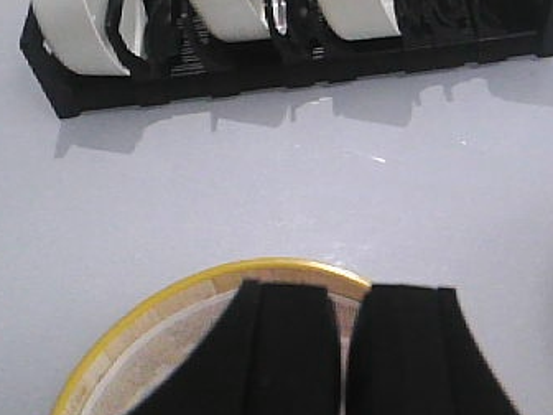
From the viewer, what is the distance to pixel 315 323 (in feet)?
0.341

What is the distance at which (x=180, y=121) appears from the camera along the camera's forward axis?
635mm

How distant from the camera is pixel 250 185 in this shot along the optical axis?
58.5 cm

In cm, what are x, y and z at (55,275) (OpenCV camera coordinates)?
(-14.8, 4.5, 56.6)

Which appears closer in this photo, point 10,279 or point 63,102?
point 10,279

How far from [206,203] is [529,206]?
0.225 m

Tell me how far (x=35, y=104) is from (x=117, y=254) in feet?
0.582

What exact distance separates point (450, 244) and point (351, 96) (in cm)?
15.6

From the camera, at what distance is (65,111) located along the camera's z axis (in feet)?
2.133

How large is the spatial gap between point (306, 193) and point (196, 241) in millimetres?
83

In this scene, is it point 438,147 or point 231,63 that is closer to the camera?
point 438,147

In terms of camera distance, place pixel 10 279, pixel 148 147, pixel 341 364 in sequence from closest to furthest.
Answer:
1. pixel 341 364
2. pixel 10 279
3. pixel 148 147

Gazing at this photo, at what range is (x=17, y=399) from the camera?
51.6 centimetres

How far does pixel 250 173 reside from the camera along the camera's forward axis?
23.28 inches

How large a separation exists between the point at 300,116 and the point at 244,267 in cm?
18.3

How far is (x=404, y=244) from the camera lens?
0.531 metres

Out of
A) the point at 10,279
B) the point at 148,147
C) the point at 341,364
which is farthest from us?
the point at 148,147

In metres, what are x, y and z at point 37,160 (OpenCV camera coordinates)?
(-0.181, -0.036, 0.635)

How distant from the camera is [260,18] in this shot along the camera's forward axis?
59.3cm

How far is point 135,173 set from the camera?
61.0cm

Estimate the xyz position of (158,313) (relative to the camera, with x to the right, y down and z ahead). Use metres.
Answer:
(-0.066, 0.060, 0.470)

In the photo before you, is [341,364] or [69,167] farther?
[69,167]

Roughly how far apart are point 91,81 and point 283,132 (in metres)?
0.157
